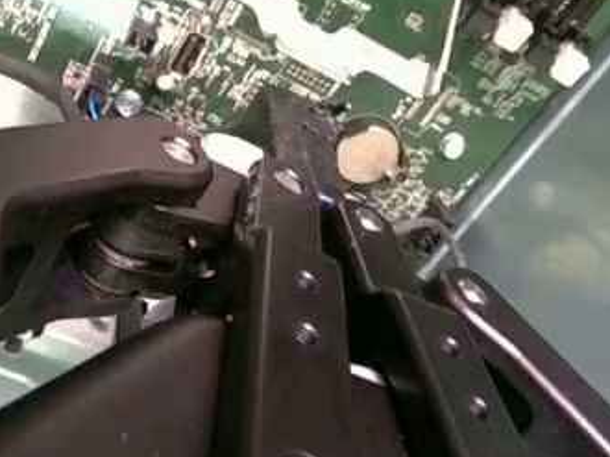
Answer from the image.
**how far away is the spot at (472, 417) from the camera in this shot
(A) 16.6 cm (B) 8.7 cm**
B

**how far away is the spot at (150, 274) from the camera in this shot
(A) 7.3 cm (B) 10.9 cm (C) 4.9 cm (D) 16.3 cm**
B

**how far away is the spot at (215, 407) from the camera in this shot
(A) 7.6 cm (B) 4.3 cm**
A

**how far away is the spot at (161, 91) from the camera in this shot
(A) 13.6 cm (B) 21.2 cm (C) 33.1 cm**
B

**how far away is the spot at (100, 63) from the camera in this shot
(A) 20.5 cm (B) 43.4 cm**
A

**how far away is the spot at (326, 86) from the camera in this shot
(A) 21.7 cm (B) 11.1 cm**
A

